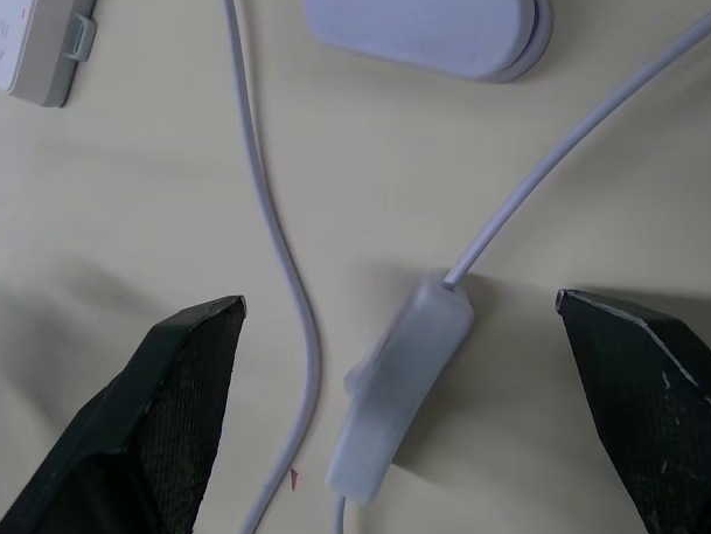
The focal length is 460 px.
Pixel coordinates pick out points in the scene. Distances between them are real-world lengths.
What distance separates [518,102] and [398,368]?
7.1cm

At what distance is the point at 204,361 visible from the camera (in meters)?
0.079

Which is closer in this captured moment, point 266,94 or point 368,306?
point 368,306

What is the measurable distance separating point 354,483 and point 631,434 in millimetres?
70

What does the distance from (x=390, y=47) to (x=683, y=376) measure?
101mm

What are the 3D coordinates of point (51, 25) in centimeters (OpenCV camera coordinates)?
(-15.6, -12.4, 23.4)

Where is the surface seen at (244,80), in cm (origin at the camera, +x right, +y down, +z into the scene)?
(-4.3, -7.3, 17.8)

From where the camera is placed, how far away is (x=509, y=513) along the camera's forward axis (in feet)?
0.362

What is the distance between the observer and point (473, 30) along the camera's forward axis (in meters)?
0.106

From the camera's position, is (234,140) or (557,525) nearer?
(557,525)

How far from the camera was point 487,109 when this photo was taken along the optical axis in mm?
116

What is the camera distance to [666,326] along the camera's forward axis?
0.071 meters

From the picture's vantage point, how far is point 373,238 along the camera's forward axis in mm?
140

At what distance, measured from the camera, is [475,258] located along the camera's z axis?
0.114 m

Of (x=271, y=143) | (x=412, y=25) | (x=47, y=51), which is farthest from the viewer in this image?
(x=47, y=51)

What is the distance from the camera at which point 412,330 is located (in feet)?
0.358

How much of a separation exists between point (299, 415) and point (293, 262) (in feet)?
0.169

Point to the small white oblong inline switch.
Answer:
(397, 392)
